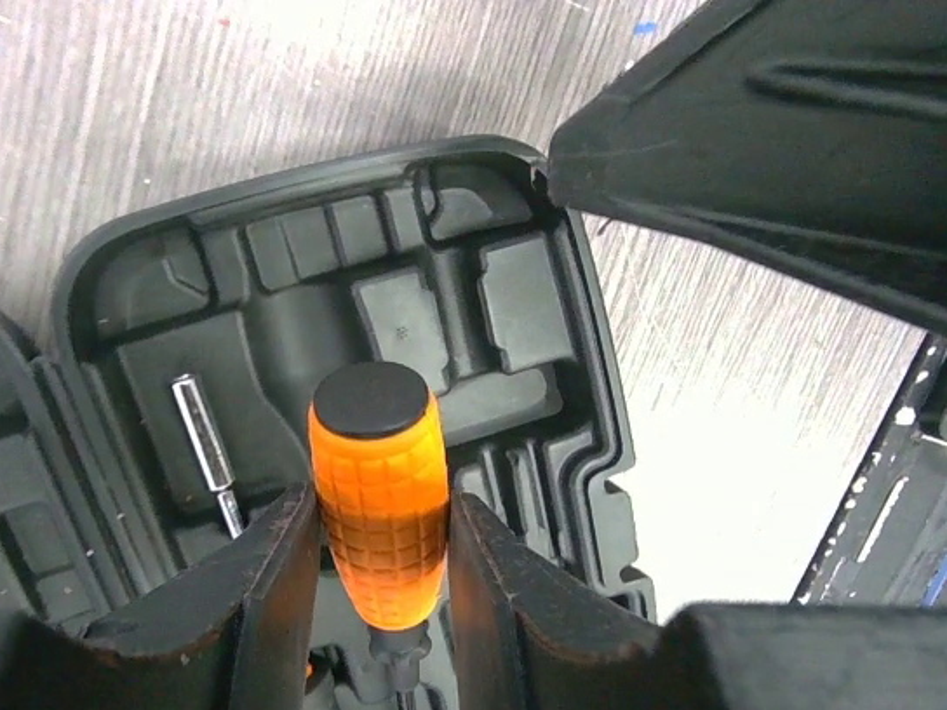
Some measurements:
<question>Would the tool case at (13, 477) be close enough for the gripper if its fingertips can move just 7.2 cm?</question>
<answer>no</answer>
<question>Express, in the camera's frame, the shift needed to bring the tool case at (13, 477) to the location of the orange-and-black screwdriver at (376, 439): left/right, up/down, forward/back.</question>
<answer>right: 9.9 cm, then up: 1.2 cm, then back: 6.5 cm</answer>
